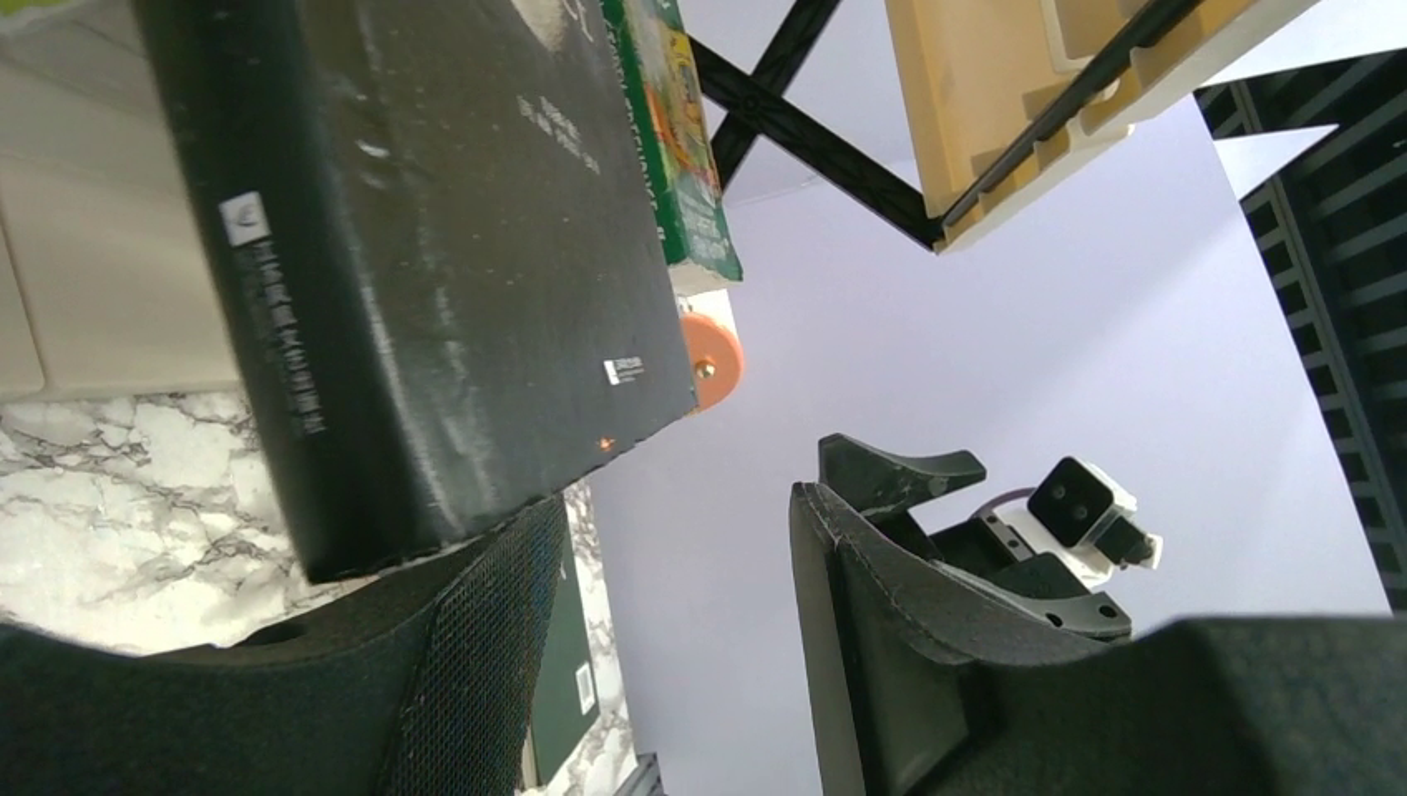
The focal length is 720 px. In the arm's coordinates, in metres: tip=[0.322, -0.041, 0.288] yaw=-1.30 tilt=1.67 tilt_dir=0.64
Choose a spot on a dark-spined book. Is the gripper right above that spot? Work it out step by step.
Dark-spined book: at (402, 131)
Going straight down, the gripper lands at: (670, 497)
Offset right in the picture ≈ -0.082 m
Offset up in the picture ≈ -0.040 m (as if seen from straight overhead; perspective puts the point's pixel above the landing spot)
Picture right, in the arm's axes = (cos(yaw), sin(yaw)) = (cos(-1.30), sin(-1.30)) = (0.267, -0.964)
Picture up, in the arm's axes = (-sin(yaw), cos(yaw)) = (0.964, 0.267)
Move = offset right × picture right + offset up × picture up = -0.082 × (0.267, -0.964) + (-0.040) × (0.964, 0.267) = (-0.060, 0.068) m
Goal = tip + move = (0.322, -0.041) + (-0.060, 0.068) = (0.262, 0.027) m
Distance to move = √((-0.060)² + 0.068²) = 0.091 m
Lined up (within 0.02 m)? 0.091 ≥ 0.02, so no
